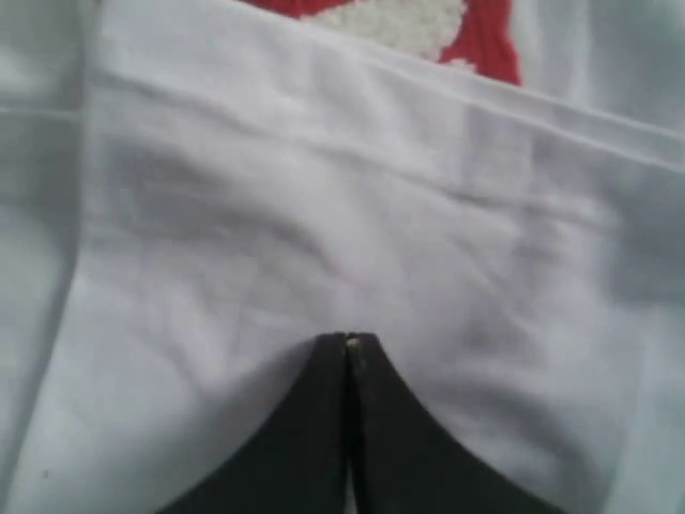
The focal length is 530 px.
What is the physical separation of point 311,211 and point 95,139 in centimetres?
4.6

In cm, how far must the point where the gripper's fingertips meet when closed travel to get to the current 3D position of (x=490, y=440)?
3.8

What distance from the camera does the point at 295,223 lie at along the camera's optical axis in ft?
0.37

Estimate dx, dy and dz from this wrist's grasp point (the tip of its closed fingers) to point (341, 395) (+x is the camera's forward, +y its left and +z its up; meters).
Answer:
(-0.028, 0.001, 0.004)

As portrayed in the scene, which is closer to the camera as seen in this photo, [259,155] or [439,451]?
[439,451]

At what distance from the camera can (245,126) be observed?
4.41 inches

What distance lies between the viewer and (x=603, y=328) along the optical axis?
132 mm

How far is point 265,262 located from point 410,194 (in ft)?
0.12

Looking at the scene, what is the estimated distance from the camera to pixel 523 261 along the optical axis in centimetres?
13.0

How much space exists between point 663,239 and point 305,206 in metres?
0.09

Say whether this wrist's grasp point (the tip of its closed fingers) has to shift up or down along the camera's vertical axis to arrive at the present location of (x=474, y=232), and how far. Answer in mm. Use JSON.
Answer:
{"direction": "up", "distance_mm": 32}

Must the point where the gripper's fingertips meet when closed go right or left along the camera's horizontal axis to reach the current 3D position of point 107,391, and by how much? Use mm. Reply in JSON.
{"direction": "left", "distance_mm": 49}

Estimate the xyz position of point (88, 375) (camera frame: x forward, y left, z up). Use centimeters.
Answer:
(10.7, 5.1, -2.9)

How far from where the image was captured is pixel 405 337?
0.12m

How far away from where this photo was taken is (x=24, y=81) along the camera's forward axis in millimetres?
111

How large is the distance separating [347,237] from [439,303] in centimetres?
2.8

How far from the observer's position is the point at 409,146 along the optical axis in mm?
123

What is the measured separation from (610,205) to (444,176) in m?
0.04

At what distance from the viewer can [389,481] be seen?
6.4 cm

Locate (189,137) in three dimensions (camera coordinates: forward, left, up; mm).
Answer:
(109, 31, 20)

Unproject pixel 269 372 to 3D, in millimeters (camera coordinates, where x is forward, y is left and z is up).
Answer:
(114, 15, -30)

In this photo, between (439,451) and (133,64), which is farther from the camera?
(133,64)

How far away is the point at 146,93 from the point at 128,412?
6.5cm

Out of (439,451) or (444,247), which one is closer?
(439,451)

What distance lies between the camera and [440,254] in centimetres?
12.6
